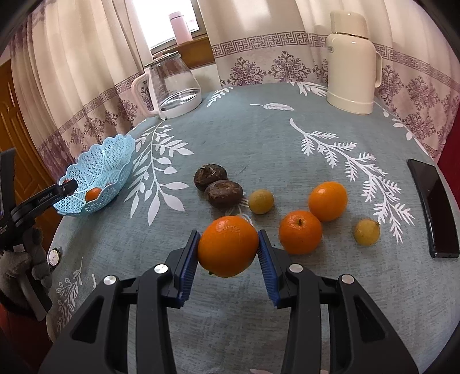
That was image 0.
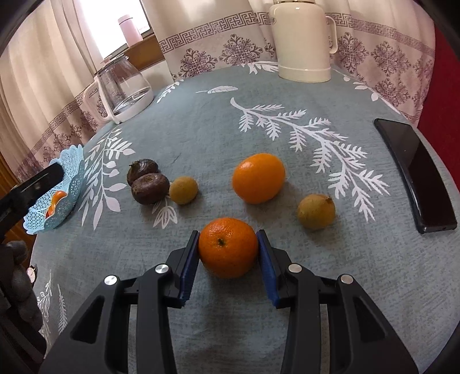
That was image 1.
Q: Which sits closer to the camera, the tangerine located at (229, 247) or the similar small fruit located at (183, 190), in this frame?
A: The tangerine is nearer the lens.
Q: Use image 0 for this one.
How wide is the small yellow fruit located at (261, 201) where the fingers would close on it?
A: 27 mm
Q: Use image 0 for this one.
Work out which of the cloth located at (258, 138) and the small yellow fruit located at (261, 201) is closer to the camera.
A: That's the small yellow fruit.
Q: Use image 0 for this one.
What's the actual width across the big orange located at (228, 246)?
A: Something like 35 mm.
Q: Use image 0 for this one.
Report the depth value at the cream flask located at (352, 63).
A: About 223 mm.
